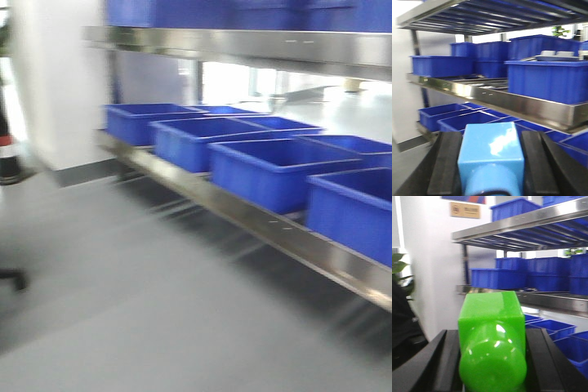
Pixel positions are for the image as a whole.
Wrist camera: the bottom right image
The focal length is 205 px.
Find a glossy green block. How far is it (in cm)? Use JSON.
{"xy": [491, 319], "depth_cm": 9.1}
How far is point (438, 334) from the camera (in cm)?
11.4
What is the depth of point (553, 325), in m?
2.017
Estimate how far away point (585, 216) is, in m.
1.130
